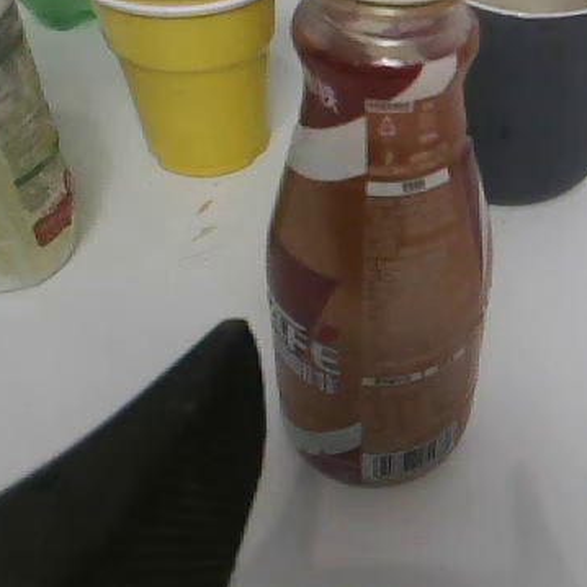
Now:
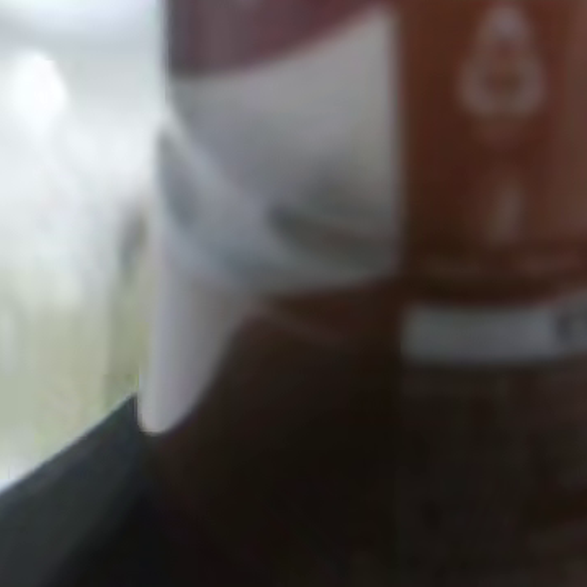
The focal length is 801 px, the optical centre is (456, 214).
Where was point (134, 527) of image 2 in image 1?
on the gripper
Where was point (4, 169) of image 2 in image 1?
out of view
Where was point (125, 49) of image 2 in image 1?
out of view
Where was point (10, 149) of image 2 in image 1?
out of view
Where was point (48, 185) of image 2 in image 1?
out of view
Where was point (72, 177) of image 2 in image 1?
out of view
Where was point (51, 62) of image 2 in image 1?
out of view
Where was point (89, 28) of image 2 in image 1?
out of view
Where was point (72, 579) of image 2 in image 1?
on the gripper
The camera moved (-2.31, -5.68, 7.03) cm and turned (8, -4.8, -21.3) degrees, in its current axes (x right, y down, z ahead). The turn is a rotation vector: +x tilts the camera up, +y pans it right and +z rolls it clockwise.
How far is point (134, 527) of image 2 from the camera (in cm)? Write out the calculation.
Match in image 1: it moves with the camera, so can't triangulate
Estimated depth ≈ 7.0 cm
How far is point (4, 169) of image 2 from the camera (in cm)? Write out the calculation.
Match in image 1: out of view, so can't triangulate
Estimated depth ≈ 14.9 cm
